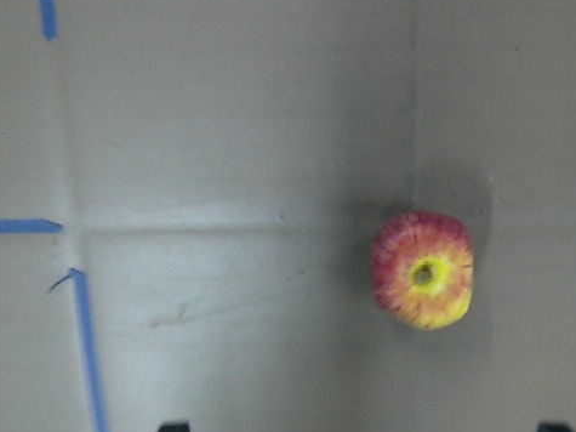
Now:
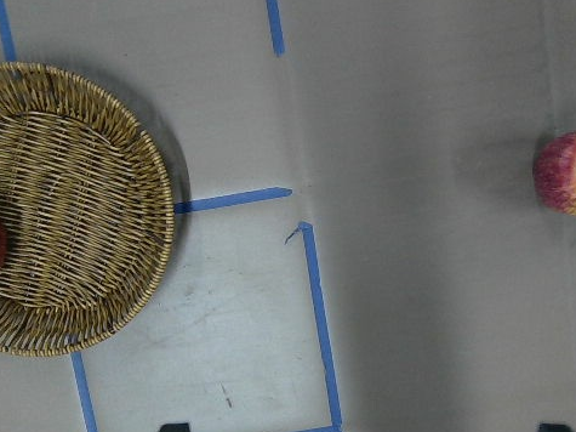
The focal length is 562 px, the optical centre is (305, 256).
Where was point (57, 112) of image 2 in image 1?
out of view
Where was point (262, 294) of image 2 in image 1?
[17, 349]
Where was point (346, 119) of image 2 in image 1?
[136, 143]
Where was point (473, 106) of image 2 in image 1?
[307, 149]
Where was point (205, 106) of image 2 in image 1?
out of view
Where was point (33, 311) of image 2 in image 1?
out of view
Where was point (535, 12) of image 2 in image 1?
[406, 32]
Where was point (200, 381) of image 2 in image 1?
out of view
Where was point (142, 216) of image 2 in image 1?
out of view
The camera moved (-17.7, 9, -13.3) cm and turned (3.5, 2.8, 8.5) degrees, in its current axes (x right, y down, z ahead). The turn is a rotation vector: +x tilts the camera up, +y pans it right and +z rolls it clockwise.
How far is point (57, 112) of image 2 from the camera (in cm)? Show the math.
Same point in image 1: out of view, so can't triangulate
Estimated depth ~ 49.8 cm
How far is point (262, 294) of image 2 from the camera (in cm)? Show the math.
Same point in image 1: (17, 349)
Lens distortion: small
Without the rotation = (17, 349) rotated by (-3.5, -2.8, -8.5) degrees = (-3, 433)
Disparity in x = -3 - 262 = -265 px
Pixels from centre = -3 - 305 = -308 px
Depth = (focal length * move right - pixels from centre * move ahead) / disparity = (562 * (-17.7) - (-308) * (-13.3)) / (-265) = (-9947.4 - 4096.4) / (-265) = -14043.8 / (-265) = 53.0 cm
